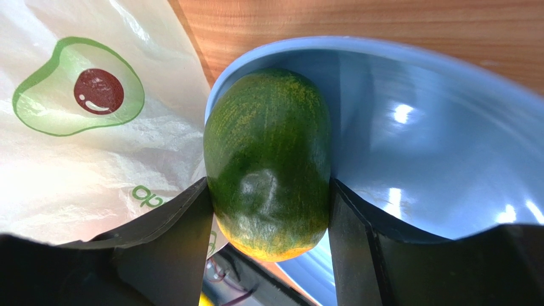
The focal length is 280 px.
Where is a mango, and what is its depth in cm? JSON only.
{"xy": [268, 172], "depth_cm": 11.0}
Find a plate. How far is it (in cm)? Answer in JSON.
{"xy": [434, 127], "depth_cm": 9.7}
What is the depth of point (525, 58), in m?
0.073
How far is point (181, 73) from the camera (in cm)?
16.2
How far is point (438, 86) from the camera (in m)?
0.084
